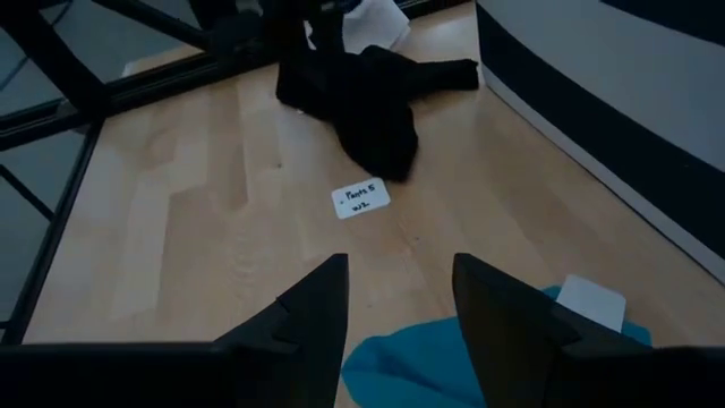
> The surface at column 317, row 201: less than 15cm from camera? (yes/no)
No
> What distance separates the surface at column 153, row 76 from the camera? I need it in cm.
57.4cm
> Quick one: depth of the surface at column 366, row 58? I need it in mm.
431mm
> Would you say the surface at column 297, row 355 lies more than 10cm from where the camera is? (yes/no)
No
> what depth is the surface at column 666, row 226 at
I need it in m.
0.260m
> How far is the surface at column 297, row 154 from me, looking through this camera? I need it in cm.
41.1cm
